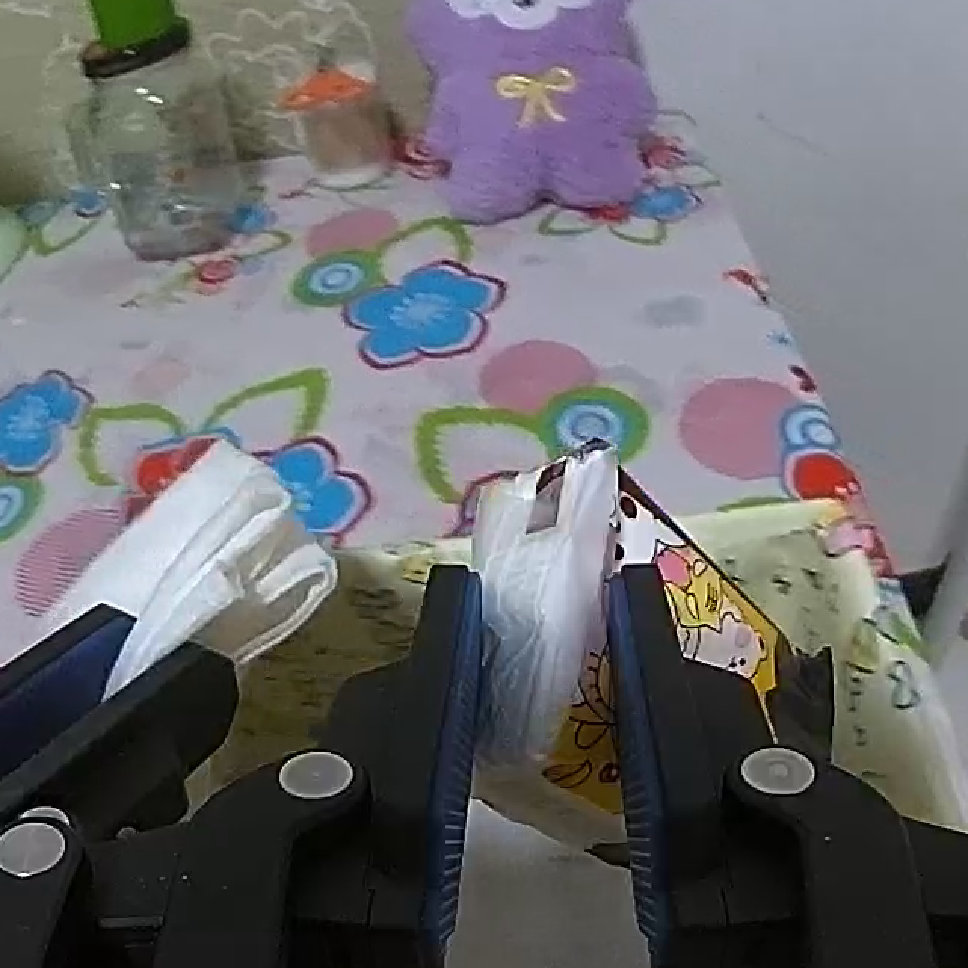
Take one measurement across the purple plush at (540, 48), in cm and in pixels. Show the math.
True size ≈ 12.2 cm
Edge pixels: (430, 66), (630, 35)
Size in the image = √((630 - 430)² + (66 - 35)²) = 202 px
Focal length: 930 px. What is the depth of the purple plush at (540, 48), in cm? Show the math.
Depth = focal length × true size / size in the image = 930 × 12.2 / 202 = 56.2 cm
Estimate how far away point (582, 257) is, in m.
0.507
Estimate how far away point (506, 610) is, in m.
0.119
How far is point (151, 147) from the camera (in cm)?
50.8
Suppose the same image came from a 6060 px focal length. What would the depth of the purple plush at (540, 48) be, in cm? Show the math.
Depth = focal length × true size / size in the image = 6060 × 12.2 / 202 = 366.0 cm
